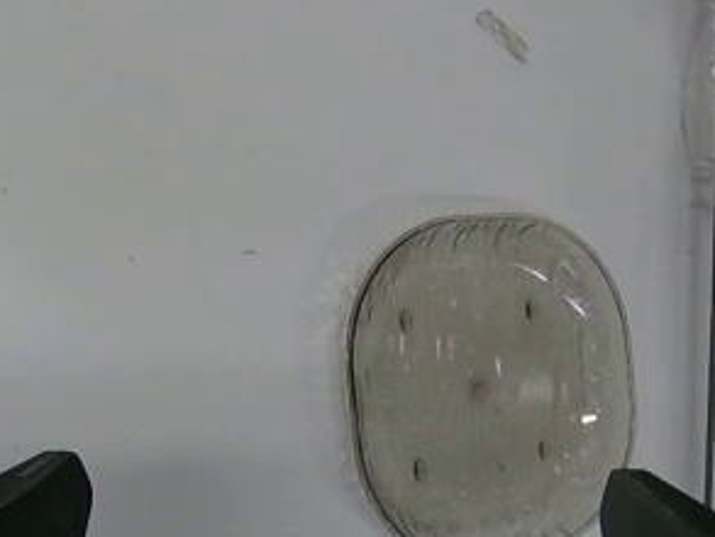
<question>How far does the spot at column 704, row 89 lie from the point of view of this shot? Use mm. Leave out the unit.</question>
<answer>497</answer>
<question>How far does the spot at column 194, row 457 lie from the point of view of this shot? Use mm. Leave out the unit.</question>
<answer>350</answer>
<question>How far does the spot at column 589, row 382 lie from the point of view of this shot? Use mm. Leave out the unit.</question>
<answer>438</answer>
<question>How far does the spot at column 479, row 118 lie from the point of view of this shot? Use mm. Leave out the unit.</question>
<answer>428</answer>
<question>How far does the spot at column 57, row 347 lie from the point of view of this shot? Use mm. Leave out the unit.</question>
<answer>333</answer>
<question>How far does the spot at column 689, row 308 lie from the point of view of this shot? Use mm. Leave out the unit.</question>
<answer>475</answer>
